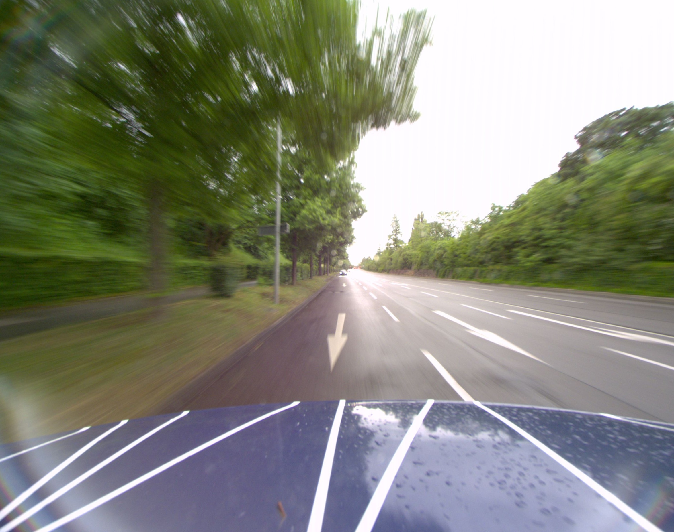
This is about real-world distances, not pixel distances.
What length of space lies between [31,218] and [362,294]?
49.3 ft

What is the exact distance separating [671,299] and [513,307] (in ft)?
21.5

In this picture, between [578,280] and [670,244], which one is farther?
[578,280]

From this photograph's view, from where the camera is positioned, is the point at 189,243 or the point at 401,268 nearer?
the point at 189,243

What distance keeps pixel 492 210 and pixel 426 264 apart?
15.7 m

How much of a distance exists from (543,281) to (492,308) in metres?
10.4

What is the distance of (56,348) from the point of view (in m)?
3.68

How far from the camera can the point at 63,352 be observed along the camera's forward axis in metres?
3.56

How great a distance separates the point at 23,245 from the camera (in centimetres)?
795

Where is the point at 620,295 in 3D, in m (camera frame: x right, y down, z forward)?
(13.54, 1.39, 12.10)

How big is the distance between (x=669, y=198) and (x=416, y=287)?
1430cm

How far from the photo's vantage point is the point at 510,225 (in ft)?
72.0

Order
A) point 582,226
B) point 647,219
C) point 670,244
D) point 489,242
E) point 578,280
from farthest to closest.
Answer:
point 489,242 → point 582,226 → point 578,280 → point 647,219 → point 670,244

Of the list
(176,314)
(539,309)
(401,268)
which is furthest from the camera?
(401,268)

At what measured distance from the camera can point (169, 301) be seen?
4.75 m

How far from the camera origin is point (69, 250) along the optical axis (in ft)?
30.4

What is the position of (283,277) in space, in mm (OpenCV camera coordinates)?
(-3288, 710, 16398)

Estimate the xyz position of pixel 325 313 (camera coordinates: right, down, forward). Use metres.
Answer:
(-0.42, 1.80, 9.86)

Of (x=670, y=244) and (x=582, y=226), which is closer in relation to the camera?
(x=670, y=244)

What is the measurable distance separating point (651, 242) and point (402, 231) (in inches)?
2526

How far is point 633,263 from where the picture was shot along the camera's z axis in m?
12.1

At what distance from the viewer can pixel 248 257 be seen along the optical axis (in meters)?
27.1

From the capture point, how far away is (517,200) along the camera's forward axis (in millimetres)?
43824
